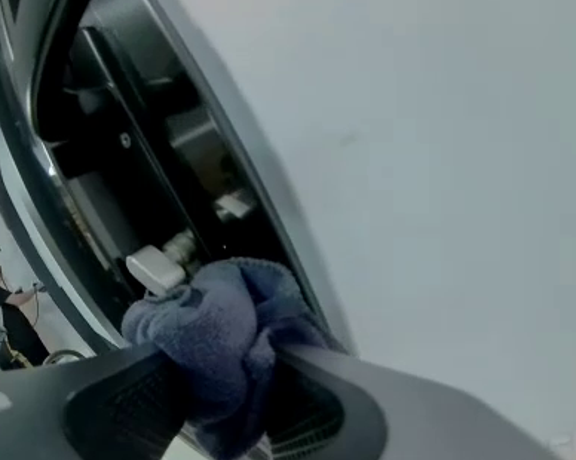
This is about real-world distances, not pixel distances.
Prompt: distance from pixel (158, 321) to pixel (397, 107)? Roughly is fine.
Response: about 119 millimeters

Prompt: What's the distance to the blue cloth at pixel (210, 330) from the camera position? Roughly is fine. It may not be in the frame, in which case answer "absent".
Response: about 79 millimeters

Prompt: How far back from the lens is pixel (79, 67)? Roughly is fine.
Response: about 67 millimeters

